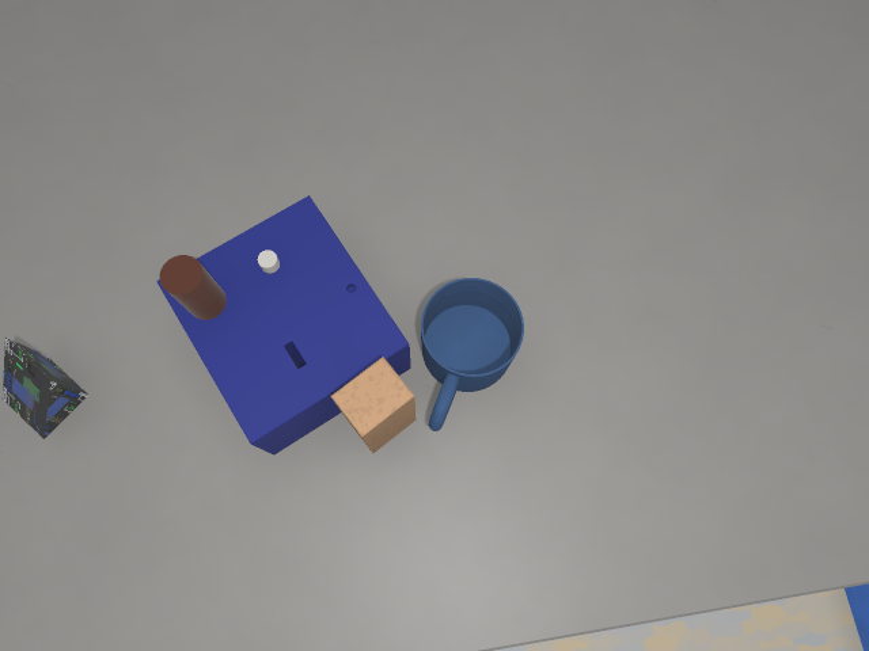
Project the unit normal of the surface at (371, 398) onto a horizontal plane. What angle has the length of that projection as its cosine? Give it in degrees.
90

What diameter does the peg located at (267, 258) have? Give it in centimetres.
1.3

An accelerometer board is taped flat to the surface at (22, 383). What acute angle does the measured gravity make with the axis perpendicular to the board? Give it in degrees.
51

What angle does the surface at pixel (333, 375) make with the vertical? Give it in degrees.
90

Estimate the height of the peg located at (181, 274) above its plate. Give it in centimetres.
5.0

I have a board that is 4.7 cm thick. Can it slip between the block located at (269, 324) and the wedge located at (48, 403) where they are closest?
Yes

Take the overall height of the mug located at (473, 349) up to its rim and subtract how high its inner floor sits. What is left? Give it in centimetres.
5.4

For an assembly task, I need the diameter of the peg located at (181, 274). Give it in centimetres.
2.6

